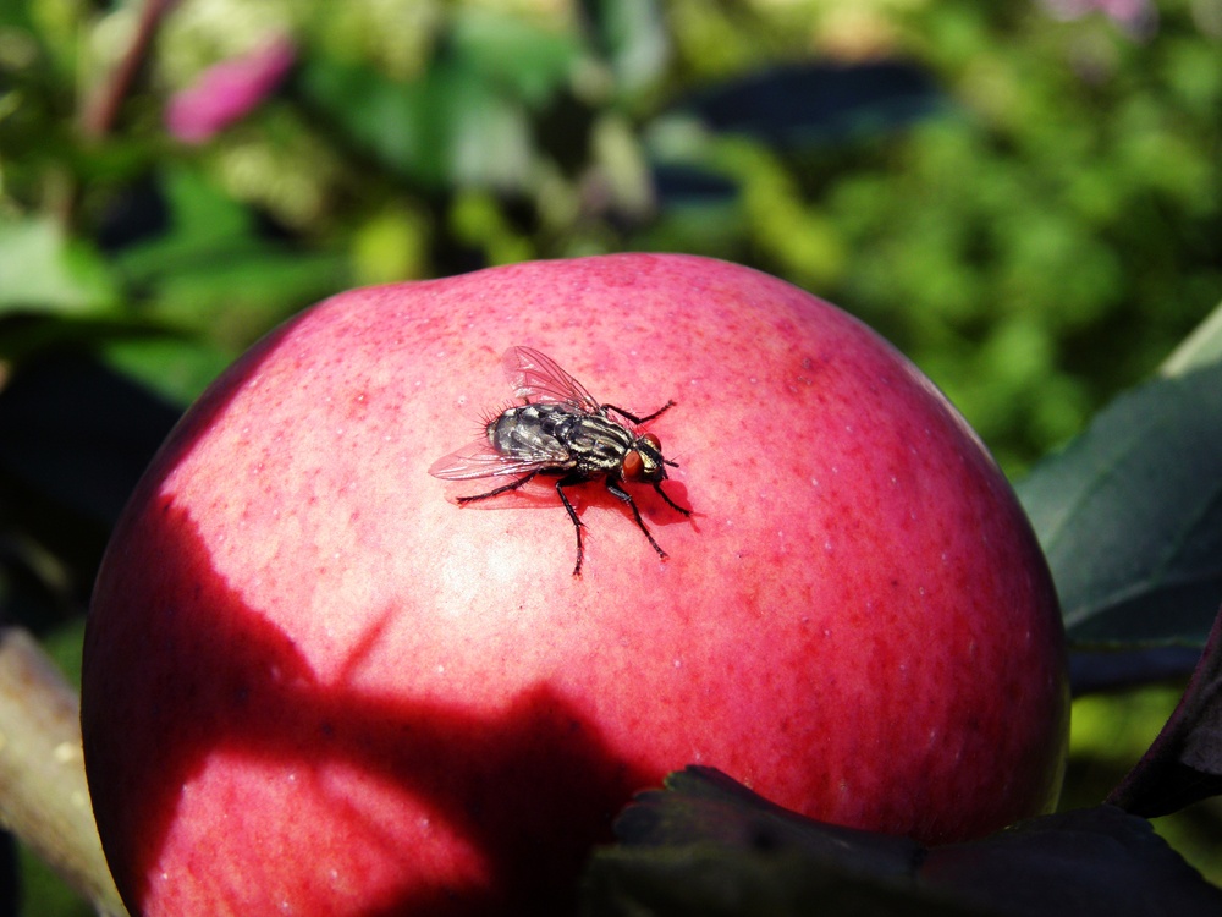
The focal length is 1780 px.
Between the pink flower at (x=229, y=91) and the dark green leaf at (x=818, y=100), the one that lies farther from the camera is the dark green leaf.
Measured in 3D, the distance from the dark green leaf at (x=818, y=100) to the pink flower at (x=229, y=91) is 15cm.
